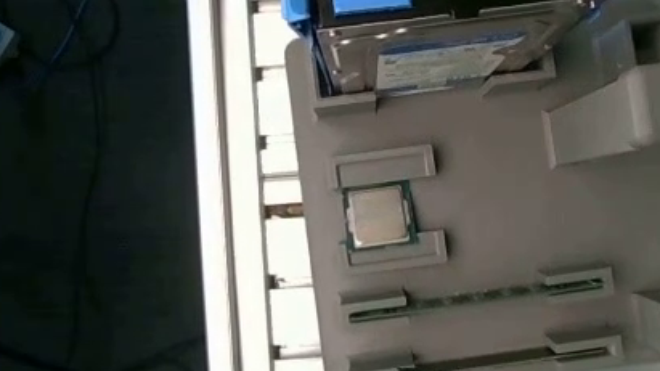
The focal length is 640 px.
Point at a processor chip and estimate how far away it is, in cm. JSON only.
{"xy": [378, 212], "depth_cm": 34.5}
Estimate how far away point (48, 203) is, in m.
1.140
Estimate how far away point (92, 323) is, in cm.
113.3
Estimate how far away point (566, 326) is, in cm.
35.3
